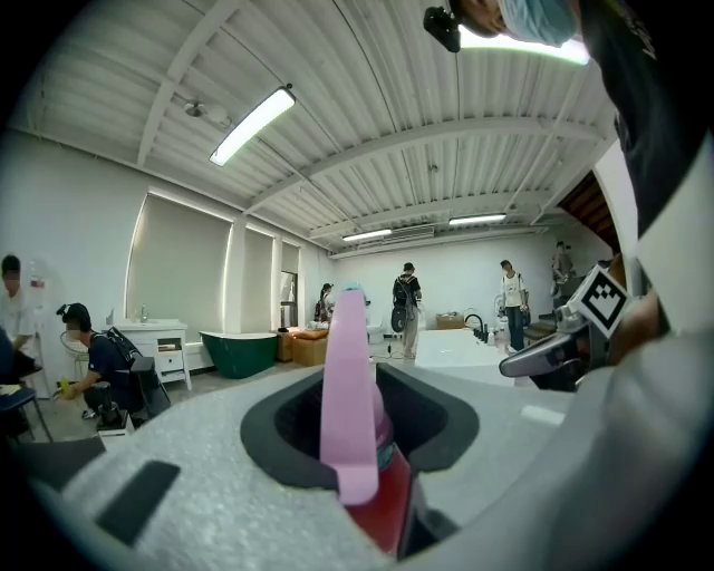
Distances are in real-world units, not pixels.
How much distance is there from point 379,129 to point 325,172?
885 millimetres

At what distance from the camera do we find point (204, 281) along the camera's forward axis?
2225 mm

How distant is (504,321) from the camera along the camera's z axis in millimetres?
2928

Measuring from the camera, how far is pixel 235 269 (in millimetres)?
2712

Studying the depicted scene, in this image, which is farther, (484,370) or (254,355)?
(254,355)

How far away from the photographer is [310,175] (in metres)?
2.059

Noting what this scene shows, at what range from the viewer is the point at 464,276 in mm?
4156

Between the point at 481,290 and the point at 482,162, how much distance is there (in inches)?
127.05

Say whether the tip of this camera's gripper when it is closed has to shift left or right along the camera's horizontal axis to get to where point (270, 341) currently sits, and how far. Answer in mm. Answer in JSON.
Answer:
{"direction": "left", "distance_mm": 1432}

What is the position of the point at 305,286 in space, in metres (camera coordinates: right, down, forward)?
(-1.427, 0.081, 4.454)

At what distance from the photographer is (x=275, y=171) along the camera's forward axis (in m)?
2.124

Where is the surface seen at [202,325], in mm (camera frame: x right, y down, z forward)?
(-2518, 684, 2122)

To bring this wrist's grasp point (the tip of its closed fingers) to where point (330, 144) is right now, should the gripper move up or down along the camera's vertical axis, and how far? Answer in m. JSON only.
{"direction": "up", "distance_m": 1.820}

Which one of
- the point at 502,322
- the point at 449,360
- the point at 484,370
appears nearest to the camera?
the point at 484,370

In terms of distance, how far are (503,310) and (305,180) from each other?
4289 mm

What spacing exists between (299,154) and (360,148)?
32.76 inches

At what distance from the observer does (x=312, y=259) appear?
4.877m

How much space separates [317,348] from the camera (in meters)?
2.625

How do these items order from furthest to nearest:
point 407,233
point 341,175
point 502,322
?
point 407,233
point 502,322
point 341,175

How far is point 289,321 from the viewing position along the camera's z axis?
13.944 ft

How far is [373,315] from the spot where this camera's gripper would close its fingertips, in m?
5.024

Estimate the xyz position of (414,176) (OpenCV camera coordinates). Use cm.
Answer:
(92.6, -174.0, 241.0)

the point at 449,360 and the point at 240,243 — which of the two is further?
the point at 240,243

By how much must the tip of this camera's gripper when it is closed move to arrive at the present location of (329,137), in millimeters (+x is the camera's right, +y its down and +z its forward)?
(-347, -1819, 1544)

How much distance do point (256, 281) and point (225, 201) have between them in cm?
164.6

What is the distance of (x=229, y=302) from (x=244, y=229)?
1449 millimetres

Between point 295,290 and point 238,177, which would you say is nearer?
point 238,177
